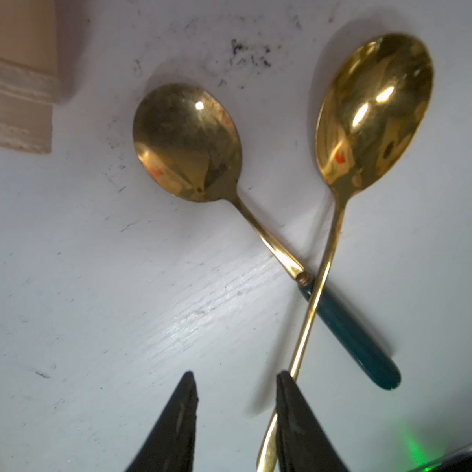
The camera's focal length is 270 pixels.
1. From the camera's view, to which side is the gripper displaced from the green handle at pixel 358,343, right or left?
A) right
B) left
B)
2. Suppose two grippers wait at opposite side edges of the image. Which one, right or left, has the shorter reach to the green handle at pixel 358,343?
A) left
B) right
B)
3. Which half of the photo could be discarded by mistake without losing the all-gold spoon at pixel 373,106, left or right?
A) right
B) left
B)
